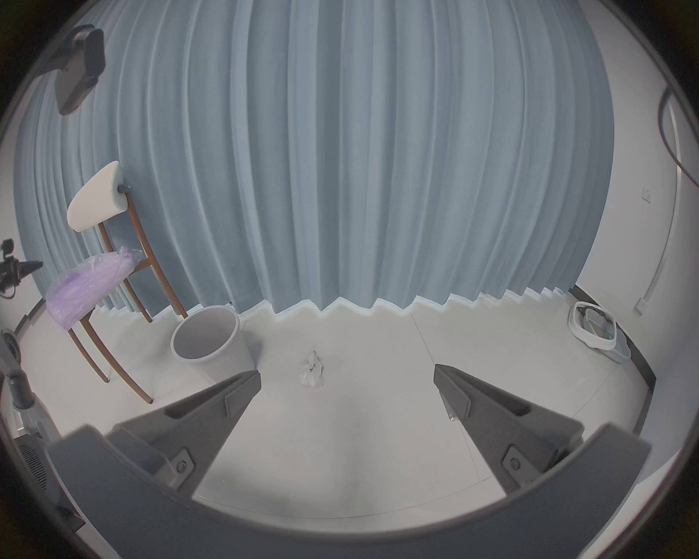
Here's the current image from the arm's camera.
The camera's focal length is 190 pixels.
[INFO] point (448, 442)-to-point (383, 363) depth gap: 23.7 centimetres
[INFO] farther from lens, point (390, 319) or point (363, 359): point (390, 319)
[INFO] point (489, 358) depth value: 58.3 centimetres
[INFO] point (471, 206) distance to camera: 60.0 centimetres
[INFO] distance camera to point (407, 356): 63.2 centimetres
